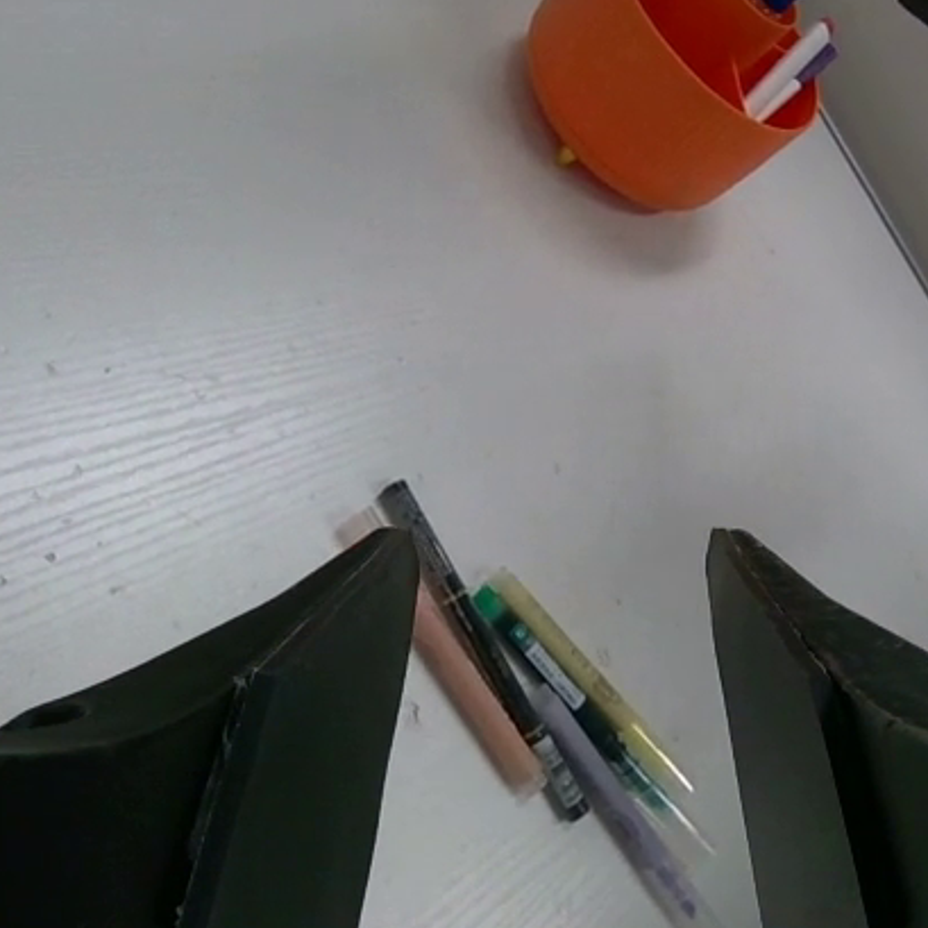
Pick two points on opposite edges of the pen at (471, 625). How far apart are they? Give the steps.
Physical size ≈ 14.1 cm
Endpoints: (390, 487), (583, 816)
Apparent size = sqrt((583 - 390)^2 + (816 - 487)^2) = 381 px
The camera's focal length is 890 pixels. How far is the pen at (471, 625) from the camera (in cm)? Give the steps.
Depth = focal length * physical size / apparent size = 890 * 14.1 / 381 = 32.9 cm
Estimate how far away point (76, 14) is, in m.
0.334
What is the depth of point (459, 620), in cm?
32.8
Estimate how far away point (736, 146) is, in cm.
44.4
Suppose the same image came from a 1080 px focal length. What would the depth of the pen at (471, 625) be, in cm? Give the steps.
Depth = focal length * physical size / apparent size = 1080 * 14.1 / 381 = 40.0 cm
